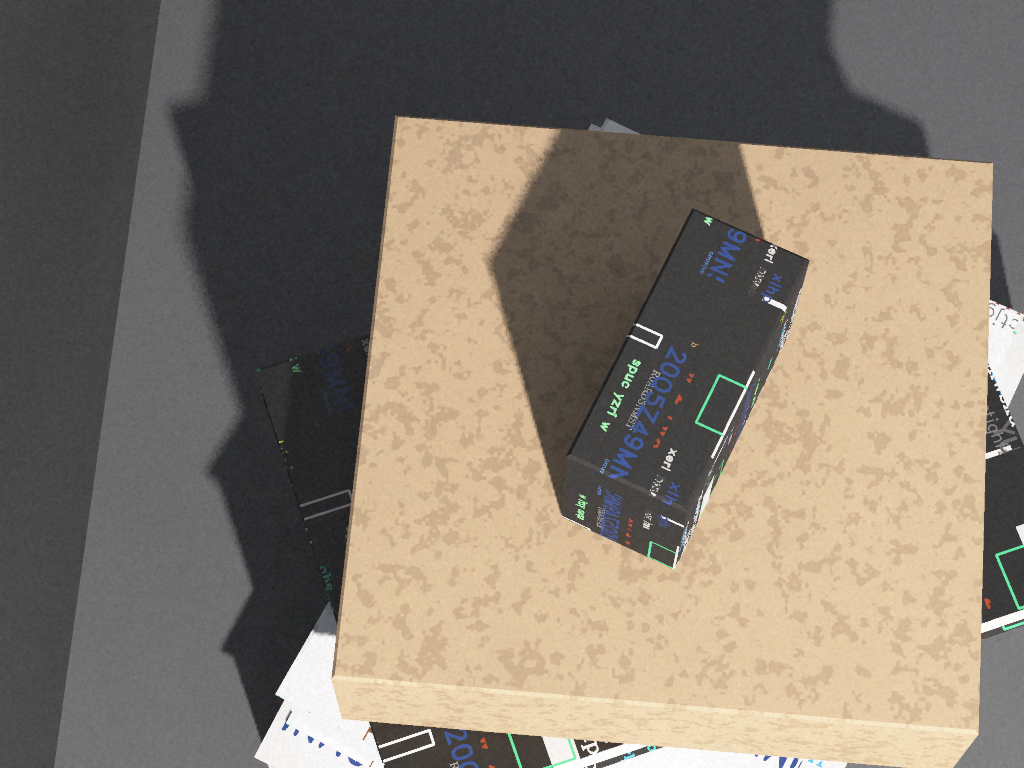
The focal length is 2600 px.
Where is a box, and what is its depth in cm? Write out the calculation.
Pixel: (798, 516)
Endpoints: (361, 418), (984, 467)
Size in pixels = √((984 − 361)² + (467 − 418)²) = 625 px
Physical size ≈ 14.9 cm
Distance from the camera = focal length × physical size / size in pixels = 2600 × 14.9 / 625 = 62.0 cm
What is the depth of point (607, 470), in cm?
57.1
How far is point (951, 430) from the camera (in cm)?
62.3
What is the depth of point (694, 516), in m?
0.597
